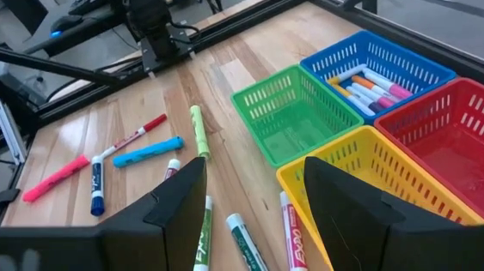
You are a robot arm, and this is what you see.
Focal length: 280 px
<question>If a vertical line through the gripper splits the frame and I delete the piece lacking the pink-capped marker at (x=293, y=235), is it the left or right piece that gets deleted?</question>
<answer>left</answer>
<question>To back off from the yellow-green marker at (x=199, y=141), should the gripper head right or left in the camera's view?</question>
<answer>right</answer>
<question>If the arm must approach the yellow-green marker at (x=199, y=141) from the side without crossing over the pink-capped marker at (x=293, y=235) in the image, should it come from the right or left?</question>
<answer>left</answer>
